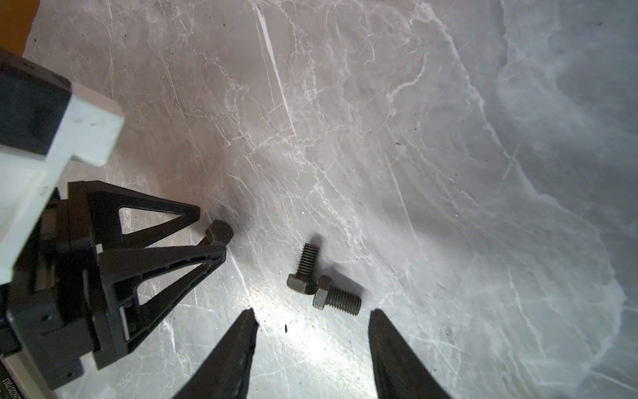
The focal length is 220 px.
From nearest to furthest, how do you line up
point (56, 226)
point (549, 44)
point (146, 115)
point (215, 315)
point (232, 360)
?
point (232, 360) < point (56, 226) < point (549, 44) < point (215, 315) < point (146, 115)

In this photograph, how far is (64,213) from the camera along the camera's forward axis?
0.450 feet

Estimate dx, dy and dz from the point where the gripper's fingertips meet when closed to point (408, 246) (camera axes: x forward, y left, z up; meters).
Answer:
(0.071, -0.072, 0.014)

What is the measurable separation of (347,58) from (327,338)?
0.218 metres

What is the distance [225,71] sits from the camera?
22.9cm

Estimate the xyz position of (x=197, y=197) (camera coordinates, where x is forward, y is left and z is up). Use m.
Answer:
(0.228, 0.117, -0.003)

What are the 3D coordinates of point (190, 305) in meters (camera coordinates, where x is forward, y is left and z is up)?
(0.221, 0.120, -0.103)

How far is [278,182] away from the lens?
202 millimetres

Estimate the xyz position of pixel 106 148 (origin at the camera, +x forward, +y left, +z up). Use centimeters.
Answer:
(11.2, 10.3, 2.1)

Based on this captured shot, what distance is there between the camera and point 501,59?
156mm

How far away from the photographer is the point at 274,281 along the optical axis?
0.196 metres

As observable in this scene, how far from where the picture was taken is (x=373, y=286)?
0.561ft

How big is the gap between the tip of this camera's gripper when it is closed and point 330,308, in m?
0.094

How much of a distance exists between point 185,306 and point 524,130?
1.031 feet

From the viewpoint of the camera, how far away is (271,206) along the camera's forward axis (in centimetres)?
20.2

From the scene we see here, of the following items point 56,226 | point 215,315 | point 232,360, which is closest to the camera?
point 232,360

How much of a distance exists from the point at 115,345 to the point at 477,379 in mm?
226

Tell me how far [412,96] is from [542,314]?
0.159m

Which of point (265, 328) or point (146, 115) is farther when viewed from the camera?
point (146, 115)

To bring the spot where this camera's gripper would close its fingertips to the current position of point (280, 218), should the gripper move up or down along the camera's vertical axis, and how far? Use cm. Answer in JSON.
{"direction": "up", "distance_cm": 3.0}

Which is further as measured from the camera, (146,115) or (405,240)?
(146,115)

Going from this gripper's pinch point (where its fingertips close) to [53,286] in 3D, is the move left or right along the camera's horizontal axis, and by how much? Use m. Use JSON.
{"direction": "left", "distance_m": 0.122}

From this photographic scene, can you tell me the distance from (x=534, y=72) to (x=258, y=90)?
0.695 ft

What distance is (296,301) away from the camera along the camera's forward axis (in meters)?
0.189

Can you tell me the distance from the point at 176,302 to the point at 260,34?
0.231m

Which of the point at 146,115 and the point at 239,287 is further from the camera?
the point at 146,115

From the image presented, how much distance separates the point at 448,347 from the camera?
0.503 feet
